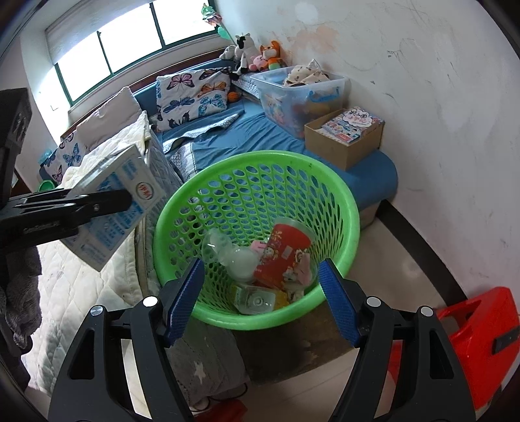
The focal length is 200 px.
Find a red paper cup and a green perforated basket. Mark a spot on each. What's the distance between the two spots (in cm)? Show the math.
Red paper cup: pixel (291, 238), depth ≈ 33.7 cm
Green perforated basket: pixel (239, 195), depth ≈ 37.1 cm
Gap in the image plane ≈ 11.9 cm
Depth gap = 37.1 - 33.7 = 3.4 cm
Straight-line distance = √(gap in the image plane² + depth gap²) = √(11.9² + 3.4²) = 12.4 cm
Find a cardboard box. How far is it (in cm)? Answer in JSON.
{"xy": [344, 153], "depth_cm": 61.1}
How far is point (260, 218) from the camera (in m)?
0.423
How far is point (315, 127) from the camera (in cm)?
72.3
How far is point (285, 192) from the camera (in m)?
0.361
